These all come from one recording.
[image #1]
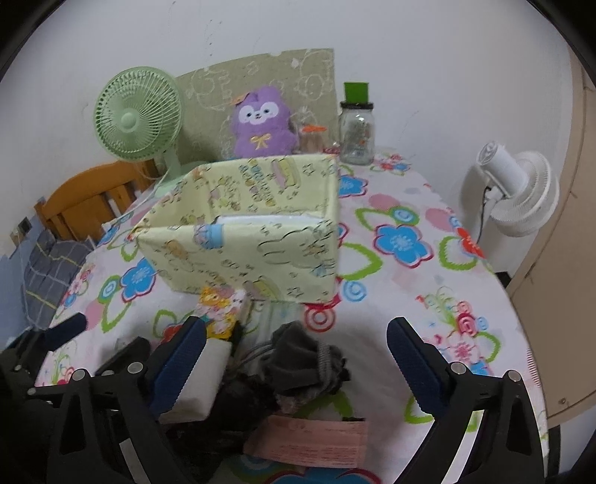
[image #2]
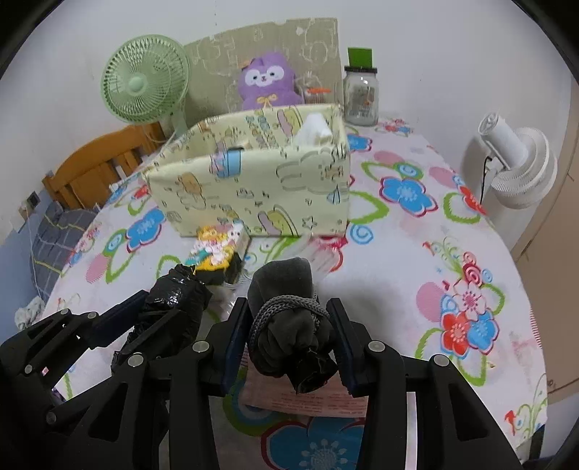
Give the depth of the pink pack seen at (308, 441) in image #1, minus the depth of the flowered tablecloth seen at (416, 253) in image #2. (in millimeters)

-68 mm.

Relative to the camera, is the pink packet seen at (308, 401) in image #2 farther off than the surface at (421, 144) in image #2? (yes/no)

No.

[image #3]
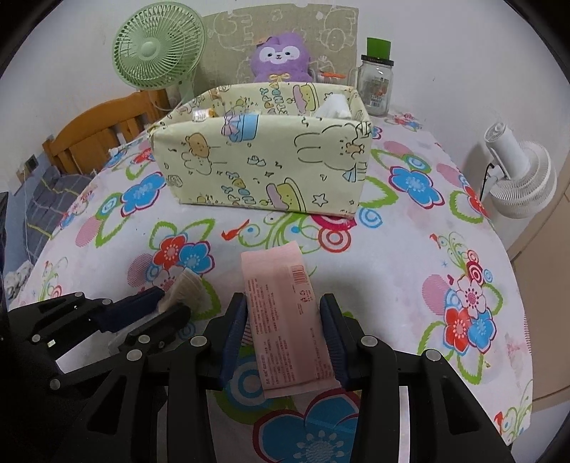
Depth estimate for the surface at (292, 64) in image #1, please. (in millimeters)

412 mm.

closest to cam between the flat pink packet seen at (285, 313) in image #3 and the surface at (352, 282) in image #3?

The flat pink packet seen at (285, 313) in image #3.

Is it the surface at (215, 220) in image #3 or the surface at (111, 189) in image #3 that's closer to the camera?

The surface at (215, 220) in image #3.

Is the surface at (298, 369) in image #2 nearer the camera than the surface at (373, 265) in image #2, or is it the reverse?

The surface at (298, 369) in image #2.

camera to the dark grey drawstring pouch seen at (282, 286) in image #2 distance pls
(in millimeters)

100 mm.

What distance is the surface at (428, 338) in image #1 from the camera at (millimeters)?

176 mm.

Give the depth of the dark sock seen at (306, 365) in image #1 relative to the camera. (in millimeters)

137 mm.

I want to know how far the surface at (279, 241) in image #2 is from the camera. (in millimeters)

226 mm.

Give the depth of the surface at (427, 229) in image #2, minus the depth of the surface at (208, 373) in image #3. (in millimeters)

145 mm.

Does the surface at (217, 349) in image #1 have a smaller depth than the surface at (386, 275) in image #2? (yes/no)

Yes.

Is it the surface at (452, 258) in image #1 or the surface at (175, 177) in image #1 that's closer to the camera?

The surface at (452, 258) in image #1.

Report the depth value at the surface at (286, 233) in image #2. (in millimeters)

216 mm.

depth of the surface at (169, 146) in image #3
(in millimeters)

159 mm.

